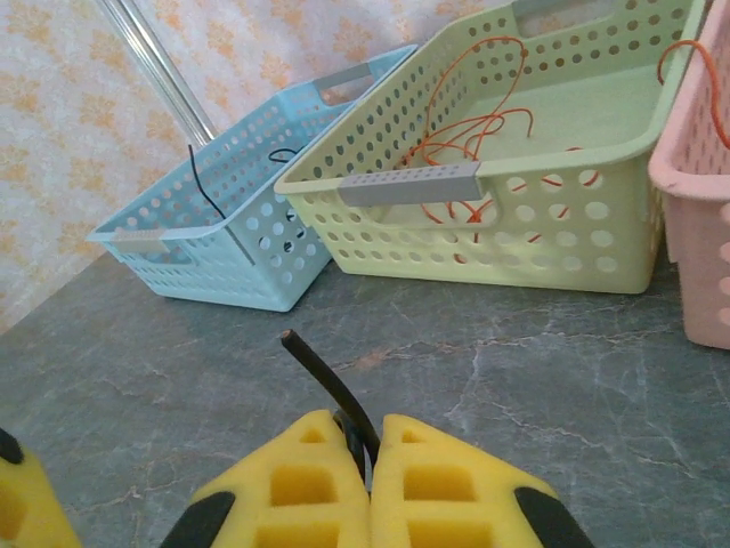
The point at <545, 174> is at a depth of 172 mm.
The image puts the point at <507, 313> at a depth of 232 mm.
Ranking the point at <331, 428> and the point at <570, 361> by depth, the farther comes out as the point at <570, 361>.
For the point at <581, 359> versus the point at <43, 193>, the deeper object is the point at <43, 193>.
